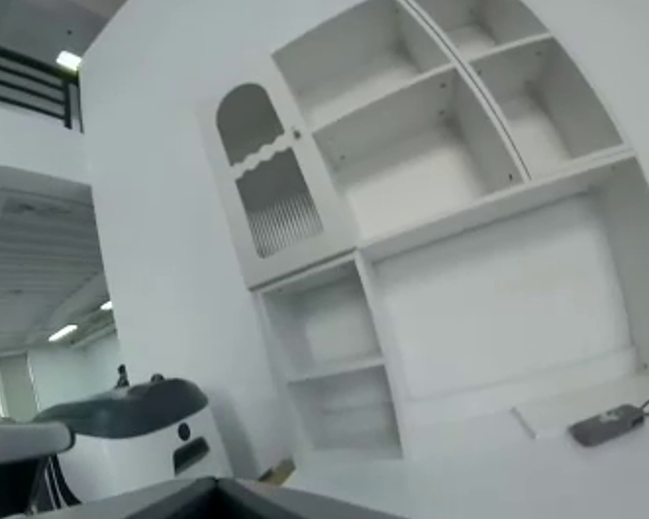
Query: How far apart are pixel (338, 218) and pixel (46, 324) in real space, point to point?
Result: 600.6 centimetres
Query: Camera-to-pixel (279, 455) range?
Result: 94.2 centimetres
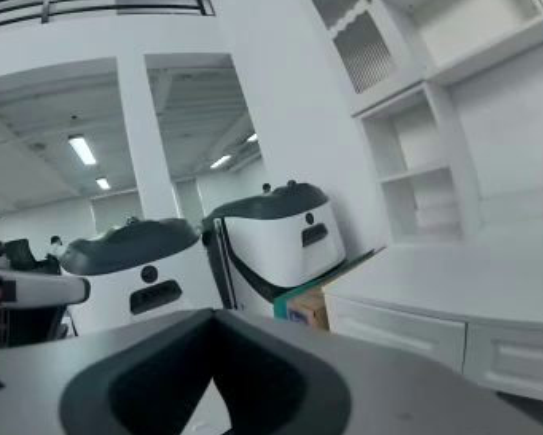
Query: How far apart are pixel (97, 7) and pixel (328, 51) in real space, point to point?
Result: 225.5 centimetres
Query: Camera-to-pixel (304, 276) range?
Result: 103.7 centimetres
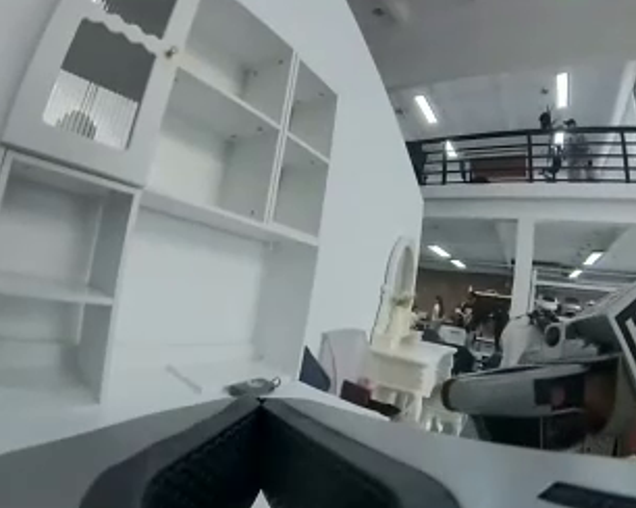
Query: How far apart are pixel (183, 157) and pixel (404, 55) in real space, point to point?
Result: 566.9 centimetres
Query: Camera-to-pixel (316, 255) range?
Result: 117.4 centimetres
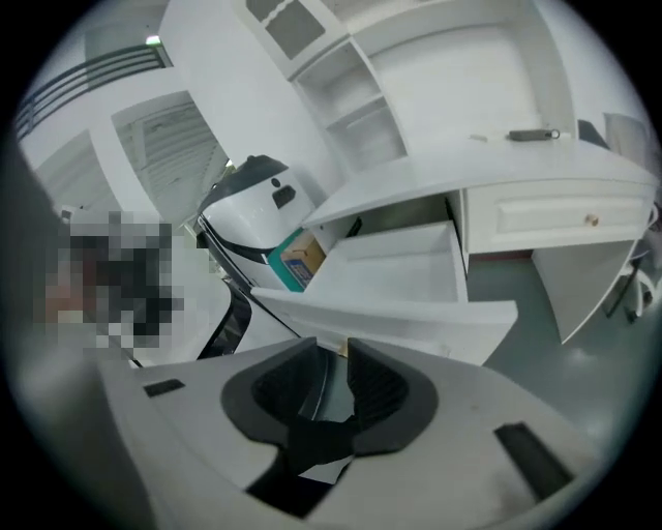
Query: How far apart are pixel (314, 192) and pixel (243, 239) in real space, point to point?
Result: 62.1 centimetres
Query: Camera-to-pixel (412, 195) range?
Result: 25.9 centimetres
